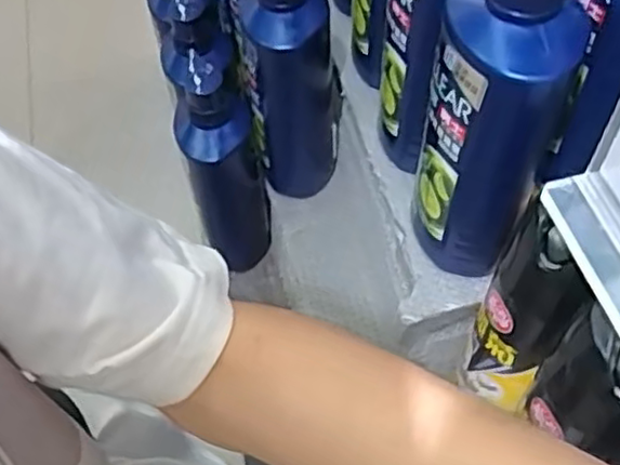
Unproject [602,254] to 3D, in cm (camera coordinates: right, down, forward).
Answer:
(13.6, 1.1, 33.3)

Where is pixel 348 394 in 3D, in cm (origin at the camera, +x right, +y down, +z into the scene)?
(1.5, 6.3, 26.8)

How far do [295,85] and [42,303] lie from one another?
35.9 cm

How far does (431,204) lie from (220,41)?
30.3cm

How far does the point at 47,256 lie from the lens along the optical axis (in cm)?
26.3

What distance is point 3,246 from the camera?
255mm

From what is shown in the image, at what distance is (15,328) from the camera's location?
0.265 metres

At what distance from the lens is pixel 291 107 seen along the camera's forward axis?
1.937ft

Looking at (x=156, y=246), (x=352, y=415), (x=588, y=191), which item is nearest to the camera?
(x=352, y=415)

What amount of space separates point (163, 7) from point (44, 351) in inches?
19.45

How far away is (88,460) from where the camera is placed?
0.348 meters

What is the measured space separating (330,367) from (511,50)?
0.181 meters

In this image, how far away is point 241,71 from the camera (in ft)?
2.201

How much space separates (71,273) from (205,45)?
41.3 centimetres

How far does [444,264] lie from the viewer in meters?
0.491

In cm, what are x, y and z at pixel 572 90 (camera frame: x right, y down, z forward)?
(14.6, -7.8, 40.2)

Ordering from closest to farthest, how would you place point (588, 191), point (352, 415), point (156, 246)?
1. point (352, 415)
2. point (156, 246)
3. point (588, 191)

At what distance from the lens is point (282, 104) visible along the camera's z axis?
1.922 ft

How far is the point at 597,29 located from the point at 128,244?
0.862 feet

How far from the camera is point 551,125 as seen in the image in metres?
0.431

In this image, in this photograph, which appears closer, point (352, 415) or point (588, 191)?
point (352, 415)

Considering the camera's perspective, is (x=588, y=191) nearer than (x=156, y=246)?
No
